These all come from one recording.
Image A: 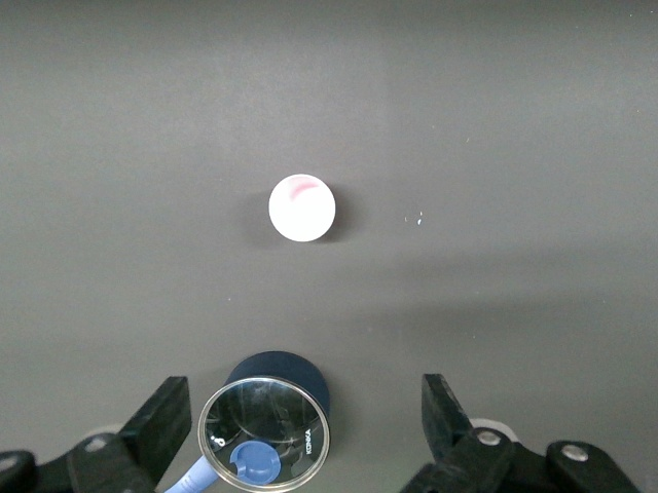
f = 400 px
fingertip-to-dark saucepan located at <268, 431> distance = 41.7cm.
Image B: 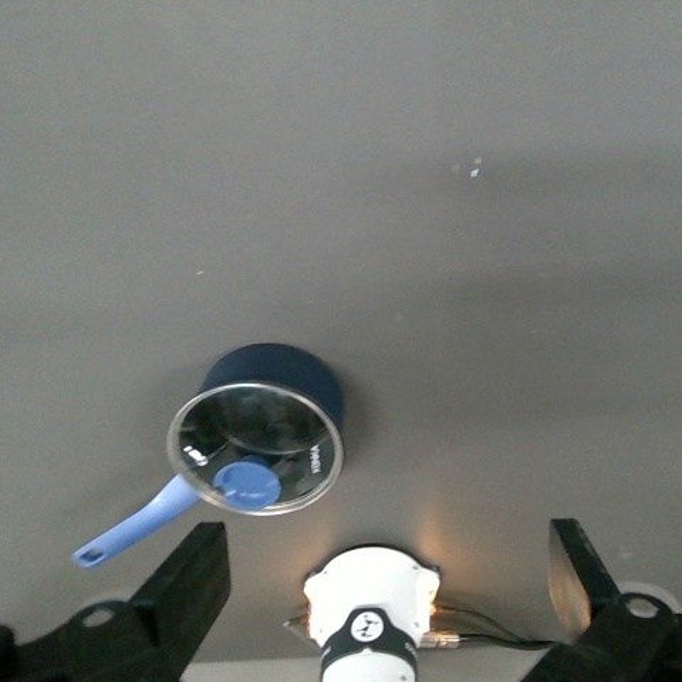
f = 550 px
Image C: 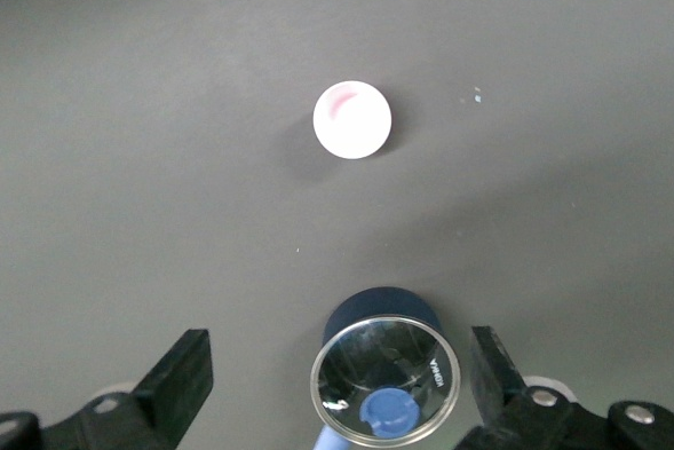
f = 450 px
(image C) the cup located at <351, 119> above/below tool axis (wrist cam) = 11.0cm up.
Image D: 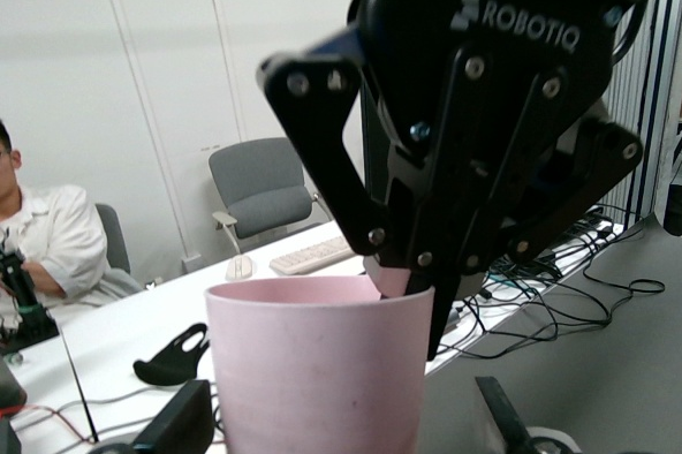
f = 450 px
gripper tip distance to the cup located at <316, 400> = 5.4cm.
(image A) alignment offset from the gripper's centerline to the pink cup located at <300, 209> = 3.1cm left, 8.5cm up.
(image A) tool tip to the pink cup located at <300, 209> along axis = 35.7cm.
